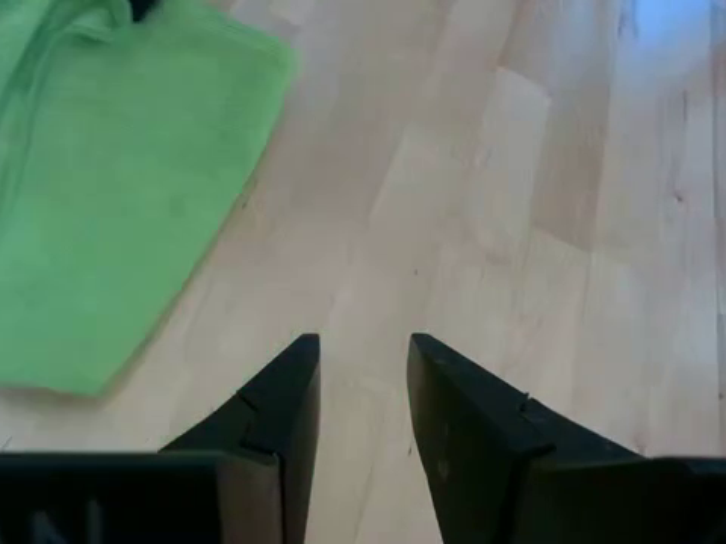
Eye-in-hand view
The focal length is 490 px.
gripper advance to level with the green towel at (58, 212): 5 inches.
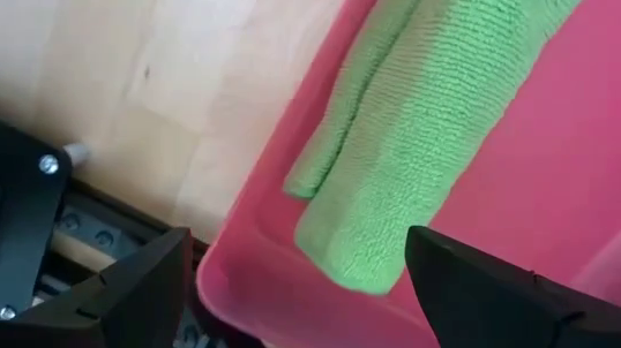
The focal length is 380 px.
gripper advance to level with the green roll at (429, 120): 1 inch.
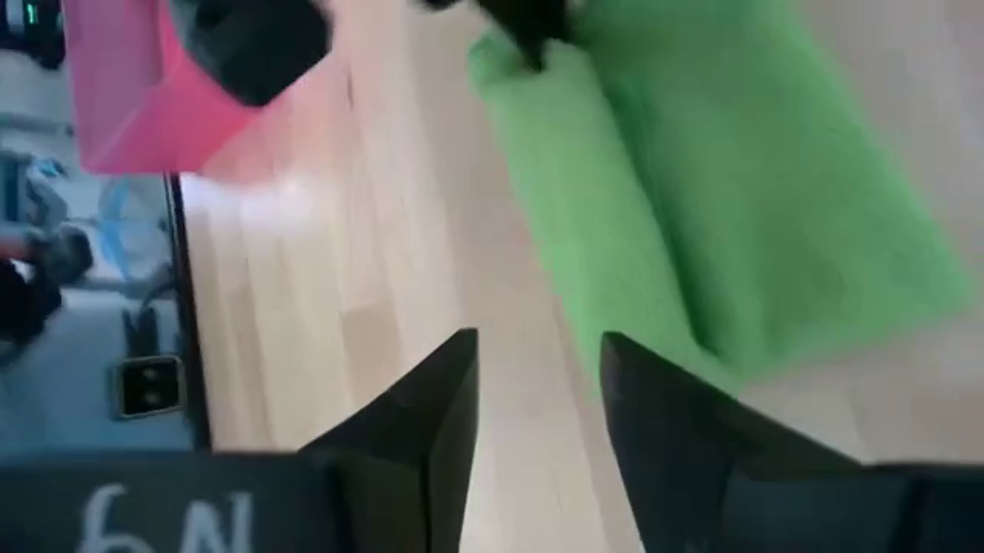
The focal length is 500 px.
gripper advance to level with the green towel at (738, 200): 3 inches.
